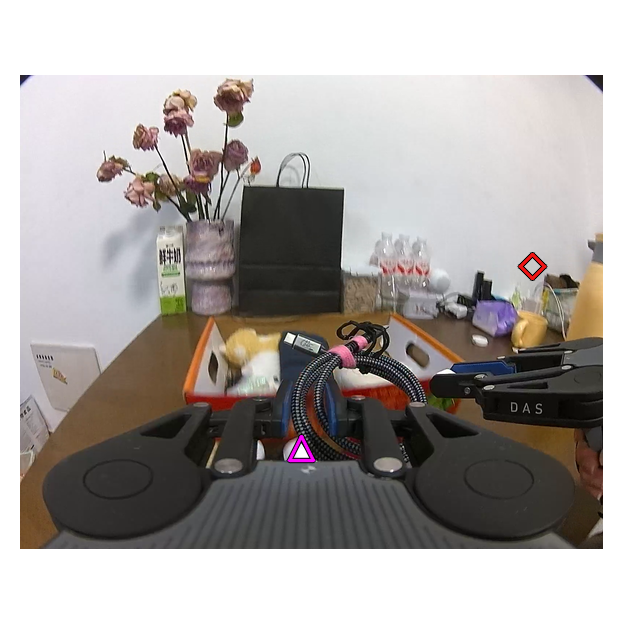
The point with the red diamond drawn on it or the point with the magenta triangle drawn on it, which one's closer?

The point with the magenta triangle drawn on it

